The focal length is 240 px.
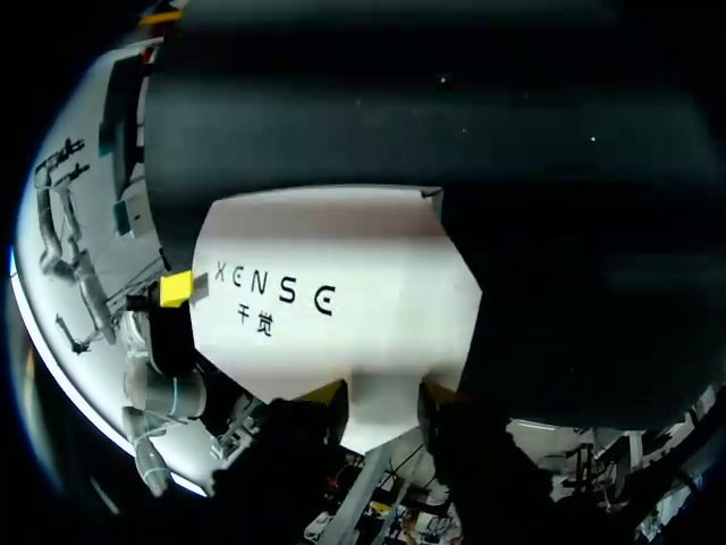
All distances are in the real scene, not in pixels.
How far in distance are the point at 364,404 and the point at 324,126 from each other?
18.4 cm

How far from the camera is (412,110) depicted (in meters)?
0.113

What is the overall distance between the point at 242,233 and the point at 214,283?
5.8 cm

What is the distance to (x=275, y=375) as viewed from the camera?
16.0 cm

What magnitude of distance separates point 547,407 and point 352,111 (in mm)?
313

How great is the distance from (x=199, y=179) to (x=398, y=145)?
0.286m

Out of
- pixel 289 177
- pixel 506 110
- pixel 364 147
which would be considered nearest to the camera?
pixel 506 110

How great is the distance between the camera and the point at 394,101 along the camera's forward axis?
0.373 feet

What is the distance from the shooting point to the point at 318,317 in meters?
0.139

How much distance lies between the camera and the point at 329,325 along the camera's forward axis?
0.137 m

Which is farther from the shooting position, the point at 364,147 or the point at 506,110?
the point at 364,147

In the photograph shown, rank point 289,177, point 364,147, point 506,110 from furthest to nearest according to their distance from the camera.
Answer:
point 289,177 → point 364,147 → point 506,110

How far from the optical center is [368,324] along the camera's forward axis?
0.129 m

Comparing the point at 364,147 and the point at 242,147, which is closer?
the point at 364,147

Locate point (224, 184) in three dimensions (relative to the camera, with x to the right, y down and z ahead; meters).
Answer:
(-0.180, -0.124, 0.212)

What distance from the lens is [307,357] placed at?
145mm

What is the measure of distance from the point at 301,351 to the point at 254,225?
98 mm

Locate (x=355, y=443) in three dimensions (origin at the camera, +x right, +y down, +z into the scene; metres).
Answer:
(-0.015, 0.095, 0.127)

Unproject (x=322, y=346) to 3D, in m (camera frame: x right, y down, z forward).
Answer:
(-0.035, 0.034, 0.140)

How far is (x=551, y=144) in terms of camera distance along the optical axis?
3.48 inches

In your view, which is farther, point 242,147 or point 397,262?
point 242,147

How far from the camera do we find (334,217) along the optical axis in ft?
0.429
